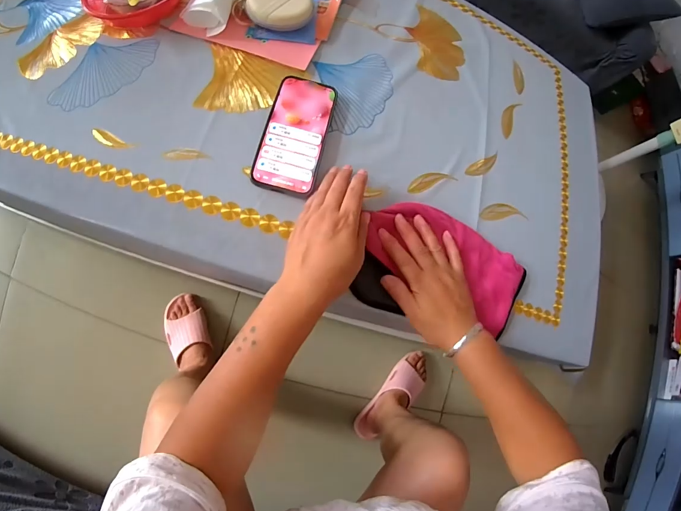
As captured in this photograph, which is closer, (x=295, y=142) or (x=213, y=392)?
(x=213, y=392)

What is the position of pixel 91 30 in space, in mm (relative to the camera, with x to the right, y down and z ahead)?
(-374, -346, 389)

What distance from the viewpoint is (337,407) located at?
2.838 ft

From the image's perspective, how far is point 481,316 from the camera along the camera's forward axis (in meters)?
0.477

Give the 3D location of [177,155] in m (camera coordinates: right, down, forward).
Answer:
(-0.195, -0.121, 0.403)

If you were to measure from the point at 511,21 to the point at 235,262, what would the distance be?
3.870 ft

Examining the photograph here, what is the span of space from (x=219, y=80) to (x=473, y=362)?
1.548 ft

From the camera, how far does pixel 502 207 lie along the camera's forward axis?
52.8cm

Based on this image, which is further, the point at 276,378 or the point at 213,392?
the point at 276,378

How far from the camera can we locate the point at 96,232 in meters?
0.376

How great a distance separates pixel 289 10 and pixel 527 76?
1.583 feet

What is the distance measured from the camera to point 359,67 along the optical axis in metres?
0.492

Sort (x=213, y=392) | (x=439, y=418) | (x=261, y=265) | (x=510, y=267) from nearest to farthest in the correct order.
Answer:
(x=213, y=392), (x=261, y=265), (x=510, y=267), (x=439, y=418)

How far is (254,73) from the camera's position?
45.1cm

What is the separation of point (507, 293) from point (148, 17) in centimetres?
64.1

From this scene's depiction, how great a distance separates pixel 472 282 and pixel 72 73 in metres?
0.639

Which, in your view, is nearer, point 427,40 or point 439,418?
point 427,40

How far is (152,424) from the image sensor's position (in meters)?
0.342

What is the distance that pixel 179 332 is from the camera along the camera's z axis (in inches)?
29.05

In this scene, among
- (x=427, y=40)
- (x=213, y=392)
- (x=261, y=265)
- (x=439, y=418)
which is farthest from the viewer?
(x=439, y=418)

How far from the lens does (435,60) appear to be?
21.26 inches

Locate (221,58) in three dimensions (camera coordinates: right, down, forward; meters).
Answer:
(-0.161, -0.271, 0.438)

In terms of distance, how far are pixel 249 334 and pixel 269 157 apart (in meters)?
0.212
